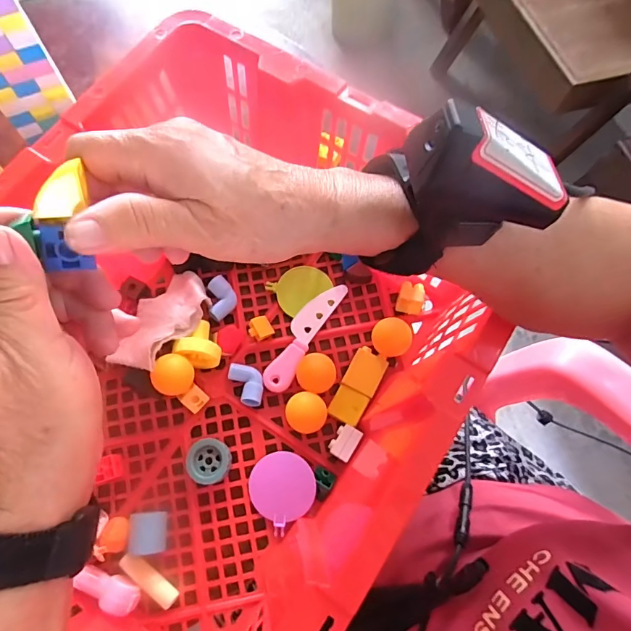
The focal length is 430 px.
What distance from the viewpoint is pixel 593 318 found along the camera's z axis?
24.4 centimetres

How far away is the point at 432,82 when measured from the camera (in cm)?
126.5

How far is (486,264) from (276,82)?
0.745 ft

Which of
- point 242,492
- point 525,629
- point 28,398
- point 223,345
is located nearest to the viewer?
point 28,398

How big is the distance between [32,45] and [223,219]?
1.289 ft

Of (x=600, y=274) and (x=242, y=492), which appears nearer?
(x=600, y=274)

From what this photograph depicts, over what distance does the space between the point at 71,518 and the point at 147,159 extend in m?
0.154

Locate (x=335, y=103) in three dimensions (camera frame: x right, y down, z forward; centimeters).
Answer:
(1.4, -16.1, 33.8)

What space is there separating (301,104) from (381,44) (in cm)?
111.8

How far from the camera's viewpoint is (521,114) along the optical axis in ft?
3.499

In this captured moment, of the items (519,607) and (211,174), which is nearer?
(211,174)

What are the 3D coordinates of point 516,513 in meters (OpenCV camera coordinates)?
(0.175, 0.174, 0.375)

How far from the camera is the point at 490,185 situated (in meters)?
0.175

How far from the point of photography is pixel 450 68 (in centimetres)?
122.3

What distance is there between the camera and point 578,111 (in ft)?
3.055

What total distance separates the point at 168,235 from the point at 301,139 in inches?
9.56

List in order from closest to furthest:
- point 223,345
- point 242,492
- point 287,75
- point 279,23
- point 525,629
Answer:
point 525,629 < point 287,75 < point 242,492 < point 223,345 < point 279,23

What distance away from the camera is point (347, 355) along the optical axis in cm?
42.2

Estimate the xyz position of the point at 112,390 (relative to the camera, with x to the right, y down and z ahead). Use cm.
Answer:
(-19.4, 7.2, 40.4)

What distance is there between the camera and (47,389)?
0.166 m

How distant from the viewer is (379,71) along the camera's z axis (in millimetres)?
1323

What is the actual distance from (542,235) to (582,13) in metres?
0.991

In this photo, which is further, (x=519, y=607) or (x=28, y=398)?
(x=519, y=607)
